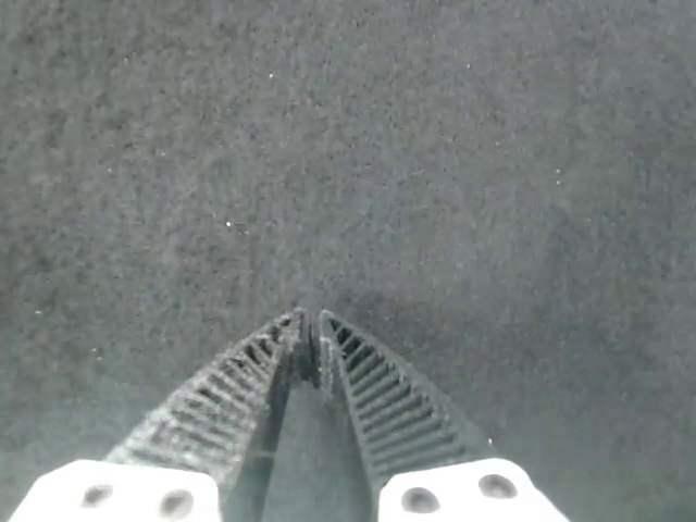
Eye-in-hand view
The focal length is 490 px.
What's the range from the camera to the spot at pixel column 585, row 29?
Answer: 154mm
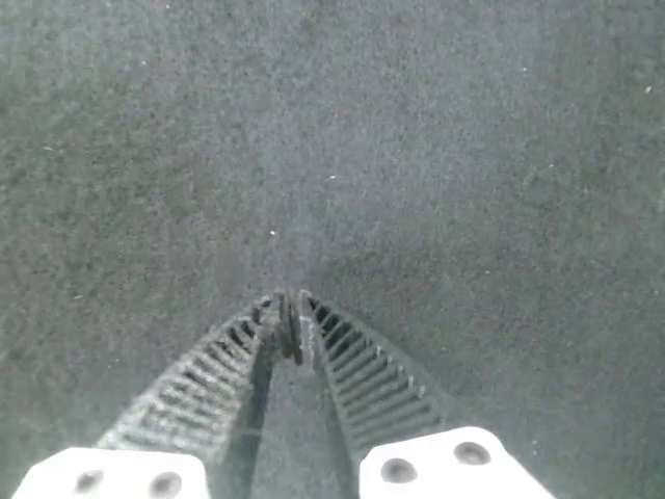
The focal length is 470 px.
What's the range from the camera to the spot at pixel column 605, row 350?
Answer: 147mm
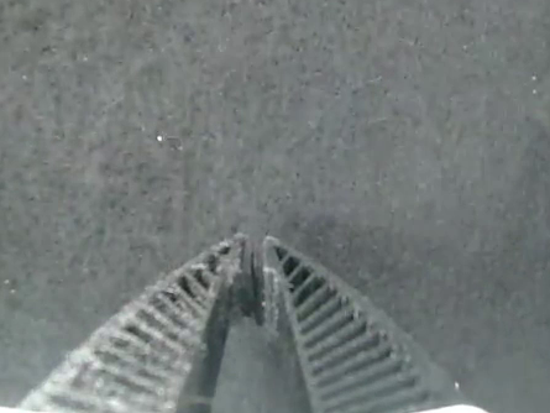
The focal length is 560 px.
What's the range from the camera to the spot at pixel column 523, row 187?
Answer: 146mm
